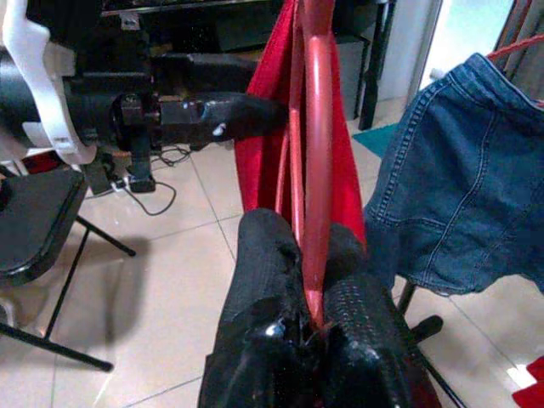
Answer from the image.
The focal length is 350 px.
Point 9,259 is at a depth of 68.8 cm.
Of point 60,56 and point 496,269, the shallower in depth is point 60,56.
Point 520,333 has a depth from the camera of 91.8 cm.
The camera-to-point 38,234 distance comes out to 74.1 cm.
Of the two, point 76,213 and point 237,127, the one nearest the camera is point 237,127.
